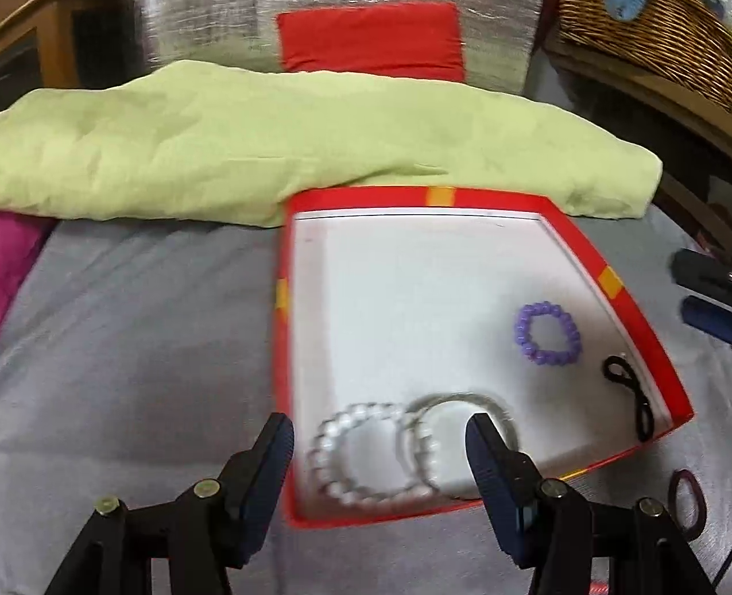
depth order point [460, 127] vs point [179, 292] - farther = Point [460, 127]
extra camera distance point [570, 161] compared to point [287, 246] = 78 mm
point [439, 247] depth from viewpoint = 291 mm
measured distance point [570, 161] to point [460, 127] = 133 mm
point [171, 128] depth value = 252 mm
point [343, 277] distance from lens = 263 mm
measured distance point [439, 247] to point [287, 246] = 125 mm
